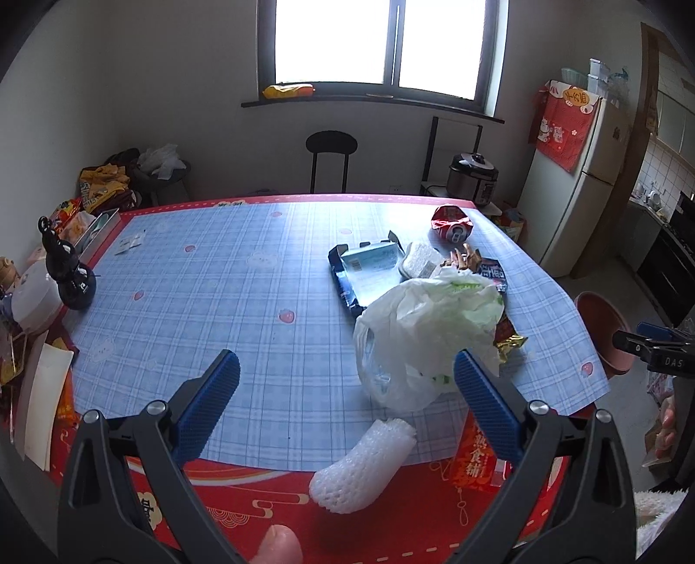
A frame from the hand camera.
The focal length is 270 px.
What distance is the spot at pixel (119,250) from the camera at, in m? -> 0.498
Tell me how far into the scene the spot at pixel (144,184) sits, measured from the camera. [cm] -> 87.1
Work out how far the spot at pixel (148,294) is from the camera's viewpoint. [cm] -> 41.1
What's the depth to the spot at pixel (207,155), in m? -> 1.159
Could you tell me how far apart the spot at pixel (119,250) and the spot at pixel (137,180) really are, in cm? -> 60.7
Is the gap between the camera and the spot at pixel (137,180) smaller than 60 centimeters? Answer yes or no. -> no
